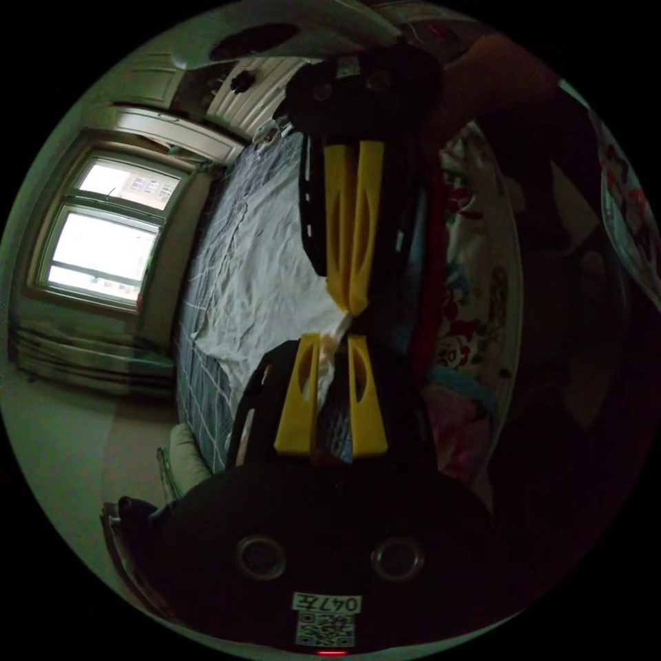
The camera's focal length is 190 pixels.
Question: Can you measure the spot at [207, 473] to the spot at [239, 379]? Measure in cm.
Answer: About 46.4 centimetres

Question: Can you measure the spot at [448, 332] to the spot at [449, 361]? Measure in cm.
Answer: About 2.5 centimetres

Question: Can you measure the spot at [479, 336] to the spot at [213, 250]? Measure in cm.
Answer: About 115.0 centimetres

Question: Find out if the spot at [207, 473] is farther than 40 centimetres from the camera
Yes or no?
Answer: Yes

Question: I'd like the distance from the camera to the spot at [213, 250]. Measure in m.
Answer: About 0.868 metres

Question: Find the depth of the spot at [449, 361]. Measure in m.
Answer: About 0.151 metres

